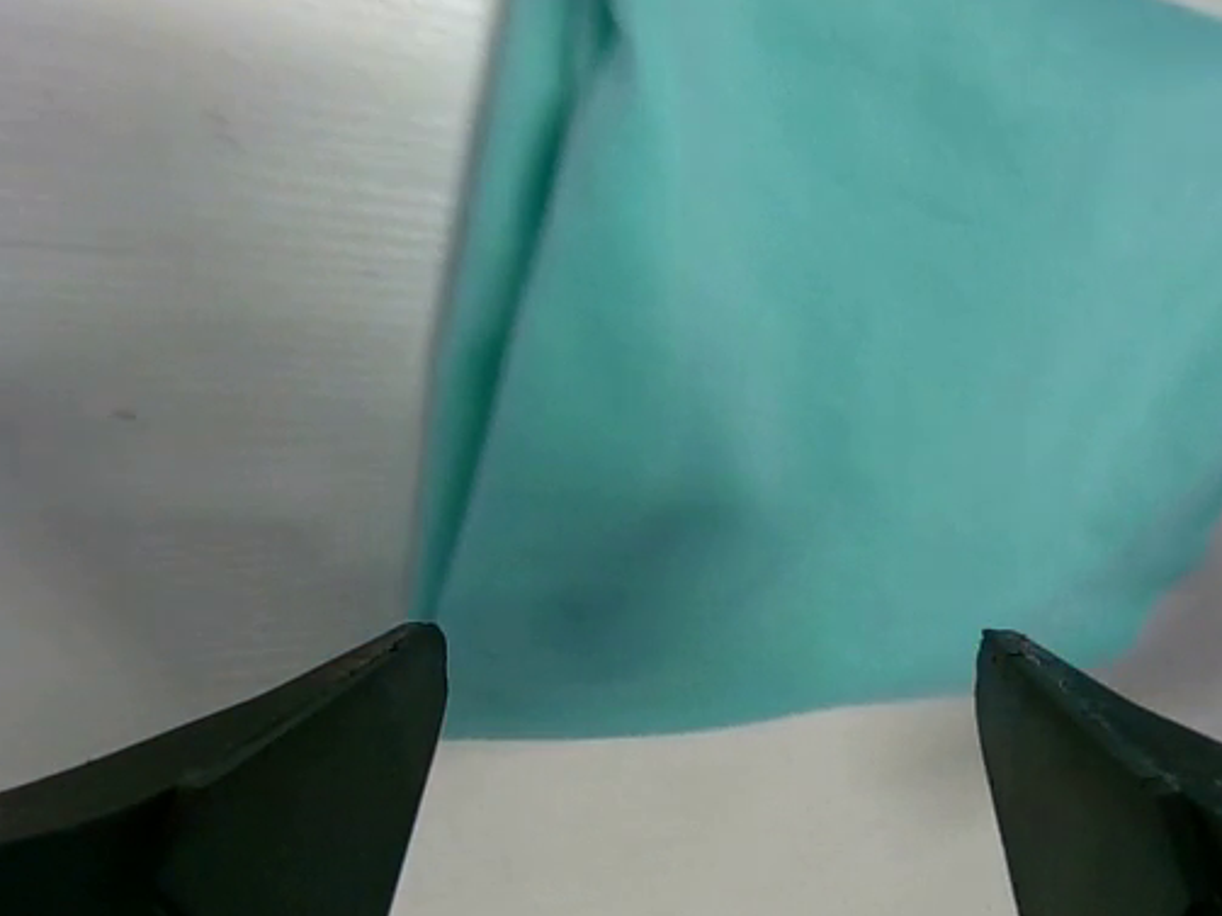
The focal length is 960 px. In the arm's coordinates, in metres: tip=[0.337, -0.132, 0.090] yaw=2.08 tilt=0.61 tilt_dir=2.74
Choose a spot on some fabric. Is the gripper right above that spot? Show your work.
Fabric: pixel (890, 278)
Spot straight below the gripper: (563, 479)
Error right in the picture ≈ 0.077 m
Error up in the picture ≈ 0.034 m
Picture right, in the arm's axes = (cos(yaw), sin(yaw)) = (cos(2.08), sin(2.08)) = (-0.487, 0.873)
Picture up, in the arm's axes = (-sin(yaw), cos(yaw)) = (-0.873, -0.487)
Move = error right × picture right + error up × picture up = 0.077 × (-0.487, 0.873) + 0.034 × (-0.873, -0.487) = (-0.067, 0.051) m
Target = tip + move = (0.337, -0.132) + (-0.067, 0.051) = (0.270, -0.081) m
Distance to move = √((-0.067)² + 0.051²) = 0.084 m
Lined up (within 0.02 m)? 0.084 ≥ 0.02, so no
